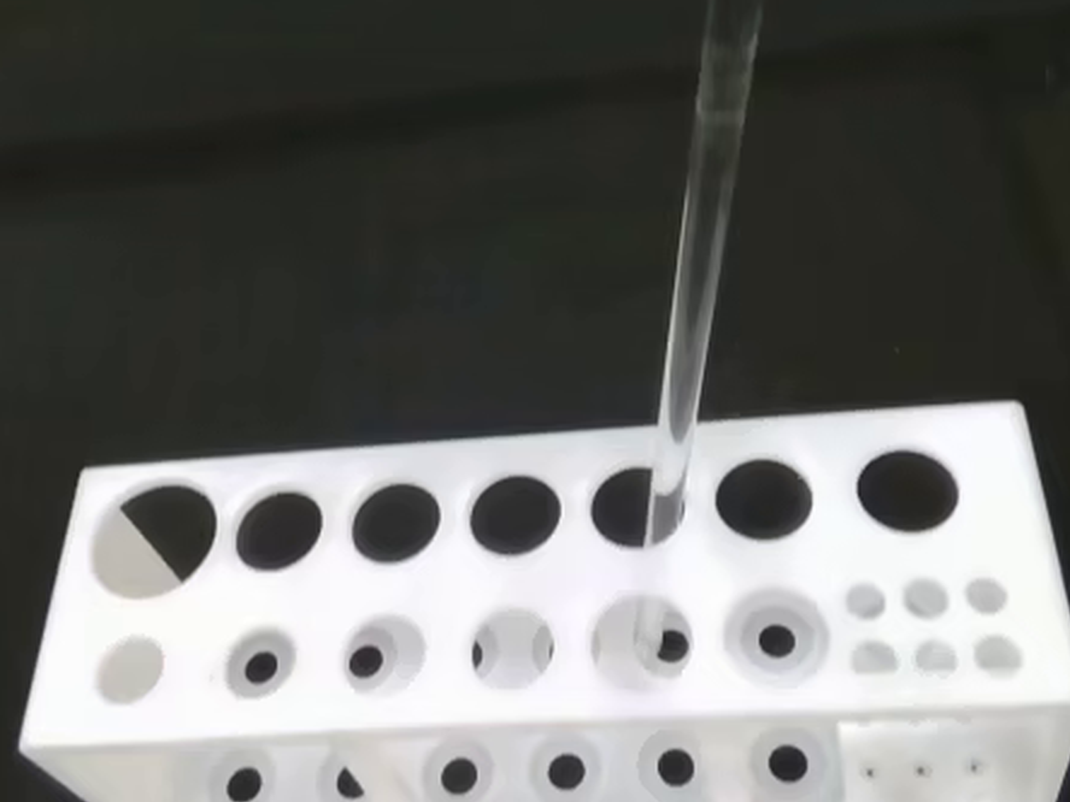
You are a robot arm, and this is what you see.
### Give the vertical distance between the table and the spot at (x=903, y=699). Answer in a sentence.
It's 85 mm up.

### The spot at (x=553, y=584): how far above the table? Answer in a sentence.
Its height is 85 mm.

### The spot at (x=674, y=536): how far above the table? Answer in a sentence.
Its height is 85 mm.

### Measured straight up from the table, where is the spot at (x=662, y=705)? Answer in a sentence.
It's 85 mm up.

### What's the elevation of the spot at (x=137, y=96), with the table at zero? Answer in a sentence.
It's 0 mm up.

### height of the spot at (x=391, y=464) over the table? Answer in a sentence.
Its height is 84 mm.

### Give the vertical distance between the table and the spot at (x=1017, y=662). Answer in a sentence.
Its height is 85 mm.

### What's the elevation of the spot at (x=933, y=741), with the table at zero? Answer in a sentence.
It's 15 mm up.

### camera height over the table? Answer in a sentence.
It's 389 mm up.

